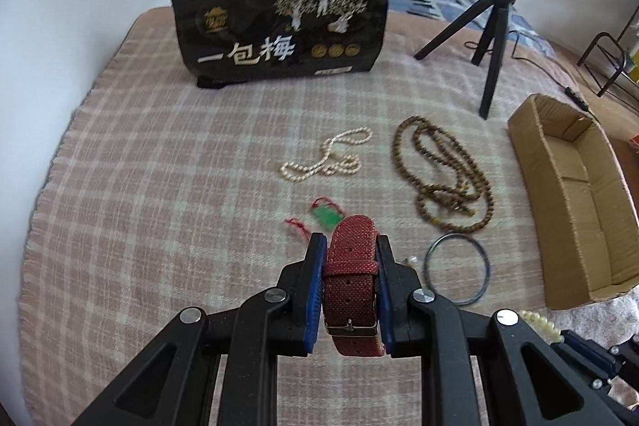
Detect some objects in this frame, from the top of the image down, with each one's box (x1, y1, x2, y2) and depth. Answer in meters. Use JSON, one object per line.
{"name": "brown bead necklace", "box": [392, 116, 494, 233], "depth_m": 0.285}
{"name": "white pearl necklace", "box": [279, 127, 373, 182], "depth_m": 0.275}
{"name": "green jade pendant", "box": [311, 205, 344, 232], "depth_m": 0.244}

